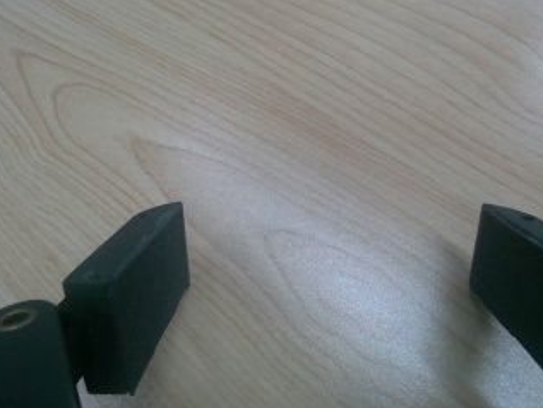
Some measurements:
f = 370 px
- Check which of point [523, 309] and point [461, 129] is farther from the camera.
- point [461, 129]
- How far from the camera would you say point [89, 311] is, in inches?
- 2.7 inches
- What's the depth to point [79, 288], in inches?
- 2.6 inches
